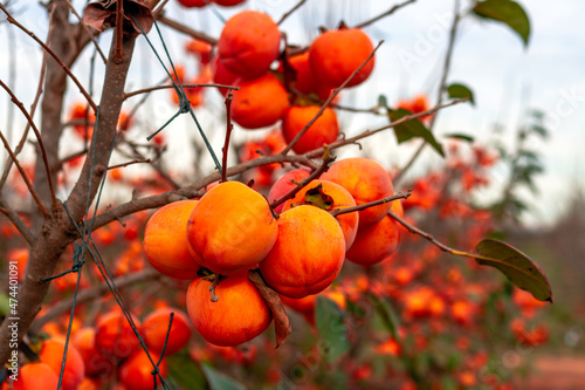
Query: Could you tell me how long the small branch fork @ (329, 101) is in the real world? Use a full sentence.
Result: The longest visible dimension of the small branch fork @ (329, 101) is 5.2 inches.
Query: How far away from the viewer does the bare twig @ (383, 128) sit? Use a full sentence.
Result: From the viewpoint of this photo, the bare twig @ (383, 128) is 27.3 inches away.
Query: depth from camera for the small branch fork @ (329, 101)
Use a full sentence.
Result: The small branch fork @ (329, 101) sits 25.8 inches from the camera.
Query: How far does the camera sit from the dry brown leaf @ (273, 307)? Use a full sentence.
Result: The dry brown leaf @ (273, 307) appears at a camera distance of 22.8 inches.
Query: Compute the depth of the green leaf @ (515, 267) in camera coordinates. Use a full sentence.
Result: The distance from the camera to the green leaf @ (515, 267) is 26.5 inches.
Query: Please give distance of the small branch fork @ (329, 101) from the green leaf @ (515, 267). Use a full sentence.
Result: Taking depth into account, the small branch fork @ (329, 101) and the green leaf @ (515, 267) are 8.7 inches apart.
